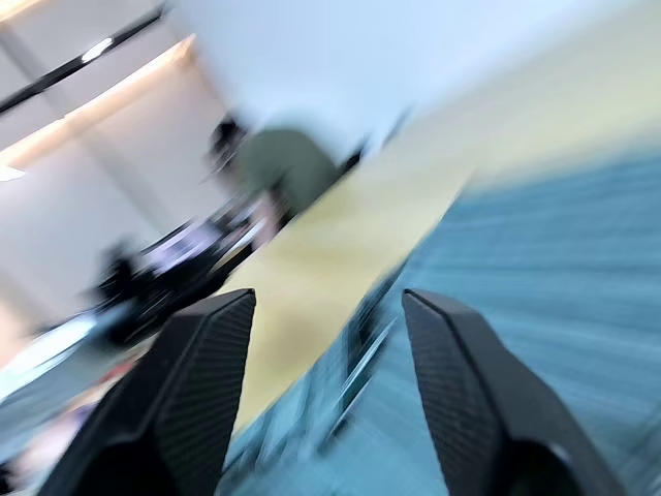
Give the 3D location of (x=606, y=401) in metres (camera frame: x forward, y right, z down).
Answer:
(0.157, 0.139, 0.068)

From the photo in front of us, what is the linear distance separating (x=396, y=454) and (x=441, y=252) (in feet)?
0.73

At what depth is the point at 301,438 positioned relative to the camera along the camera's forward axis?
0.803 ft

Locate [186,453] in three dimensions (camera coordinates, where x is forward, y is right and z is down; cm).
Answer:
(6.1, -2.8, 3.6)

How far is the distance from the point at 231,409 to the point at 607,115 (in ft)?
1.66

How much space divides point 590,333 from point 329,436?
0.18m

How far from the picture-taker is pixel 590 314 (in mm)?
197

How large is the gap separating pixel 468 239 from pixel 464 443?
313mm

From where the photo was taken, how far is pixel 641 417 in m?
0.14

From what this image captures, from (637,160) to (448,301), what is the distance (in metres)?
0.33

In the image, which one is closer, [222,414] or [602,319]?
[222,414]

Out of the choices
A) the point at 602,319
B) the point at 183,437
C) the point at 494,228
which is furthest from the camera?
the point at 494,228

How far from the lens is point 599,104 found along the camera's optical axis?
40.2cm

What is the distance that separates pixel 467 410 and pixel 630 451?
142 millimetres

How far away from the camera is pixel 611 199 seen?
26.2cm

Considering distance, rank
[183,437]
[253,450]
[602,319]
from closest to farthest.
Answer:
[183,437] → [602,319] → [253,450]

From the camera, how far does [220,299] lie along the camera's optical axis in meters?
0.09

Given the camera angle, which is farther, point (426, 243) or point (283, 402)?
point (426, 243)

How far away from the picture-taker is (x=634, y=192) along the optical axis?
0.826ft

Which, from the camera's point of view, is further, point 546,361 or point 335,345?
point 335,345

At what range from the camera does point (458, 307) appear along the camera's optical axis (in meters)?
0.08

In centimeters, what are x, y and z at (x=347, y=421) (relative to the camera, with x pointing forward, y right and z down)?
(23.6, 1.2, 11.6)

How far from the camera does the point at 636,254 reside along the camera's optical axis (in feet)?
0.69
